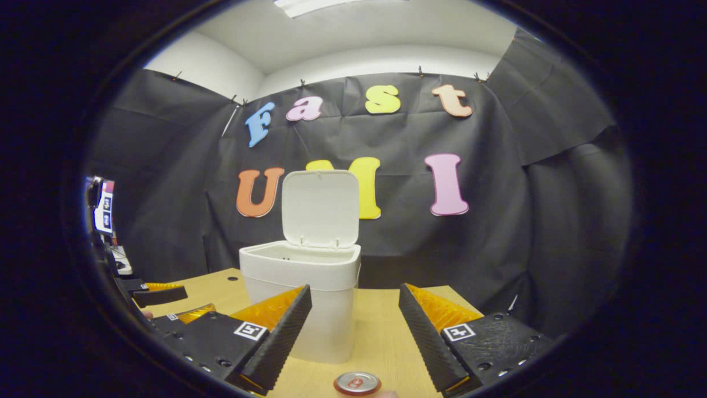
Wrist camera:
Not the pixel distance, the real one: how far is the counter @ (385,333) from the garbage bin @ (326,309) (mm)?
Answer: Around 306 millimetres, point to point.
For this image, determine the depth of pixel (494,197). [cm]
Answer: About 64.6 centimetres.
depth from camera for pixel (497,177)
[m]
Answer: The depth is 0.649 metres.
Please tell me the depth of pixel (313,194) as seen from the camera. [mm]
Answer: Estimated at 439 millimetres.
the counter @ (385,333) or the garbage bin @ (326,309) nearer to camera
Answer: That's the garbage bin.
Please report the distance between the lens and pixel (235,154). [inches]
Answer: Looks like 40.0 inches.
